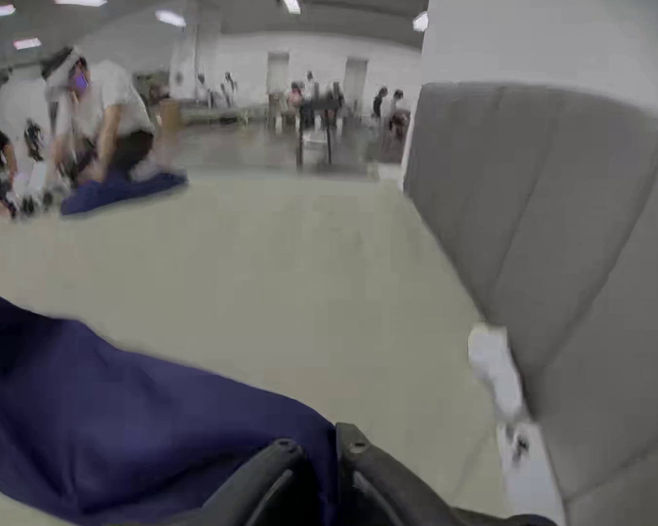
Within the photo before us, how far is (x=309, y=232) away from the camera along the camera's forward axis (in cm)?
57.8

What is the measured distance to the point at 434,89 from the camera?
651mm

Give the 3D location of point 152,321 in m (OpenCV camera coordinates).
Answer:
(-0.249, 0.075, 0.333)

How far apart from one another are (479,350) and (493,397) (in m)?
0.066

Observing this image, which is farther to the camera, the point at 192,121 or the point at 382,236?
the point at 192,121

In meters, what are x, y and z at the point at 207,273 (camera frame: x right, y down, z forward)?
(-0.200, 0.013, 0.431)

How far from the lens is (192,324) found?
1.113 ft

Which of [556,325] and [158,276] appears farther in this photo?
[158,276]

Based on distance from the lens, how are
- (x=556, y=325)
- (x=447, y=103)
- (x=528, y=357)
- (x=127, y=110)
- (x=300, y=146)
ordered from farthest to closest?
(x=300, y=146)
(x=127, y=110)
(x=447, y=103)
(x=528, y=357)
(x=556, y=325)

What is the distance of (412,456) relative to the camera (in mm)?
223

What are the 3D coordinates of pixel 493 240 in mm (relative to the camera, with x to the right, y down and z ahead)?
(266, -45, 402)

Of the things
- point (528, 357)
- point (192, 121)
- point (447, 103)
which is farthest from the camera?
point (192, 121)

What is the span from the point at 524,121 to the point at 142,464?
1.930ft

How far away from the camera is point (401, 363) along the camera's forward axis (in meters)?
0.322

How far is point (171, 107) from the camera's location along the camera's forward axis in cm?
566.1

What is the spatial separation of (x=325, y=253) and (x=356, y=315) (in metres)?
0.163

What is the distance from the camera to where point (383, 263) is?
510mm

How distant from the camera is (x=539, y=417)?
0.239 meters

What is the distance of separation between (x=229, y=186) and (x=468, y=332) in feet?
2.421

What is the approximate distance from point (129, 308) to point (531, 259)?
579mm

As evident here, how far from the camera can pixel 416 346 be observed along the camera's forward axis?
349mm

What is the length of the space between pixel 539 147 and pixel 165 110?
7.815 meters

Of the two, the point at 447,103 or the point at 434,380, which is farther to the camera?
the point at 447,103
